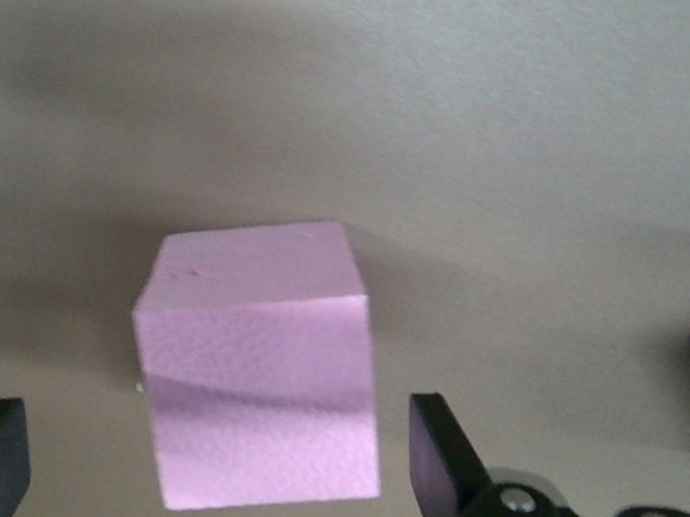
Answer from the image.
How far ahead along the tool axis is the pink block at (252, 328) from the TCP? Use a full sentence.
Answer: Along the tool axis, the pink block at (252, 328) sits beyond the tool tip by 0.7cm.
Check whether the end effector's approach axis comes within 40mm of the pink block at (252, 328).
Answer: Yes.
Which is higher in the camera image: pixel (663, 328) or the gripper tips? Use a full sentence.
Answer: In the camera image, pixel (663, 328) appears higher than the gripper tips.
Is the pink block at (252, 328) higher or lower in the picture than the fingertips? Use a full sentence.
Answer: In the picture, the pink block at (252, 328) appears higher than the fingertips.
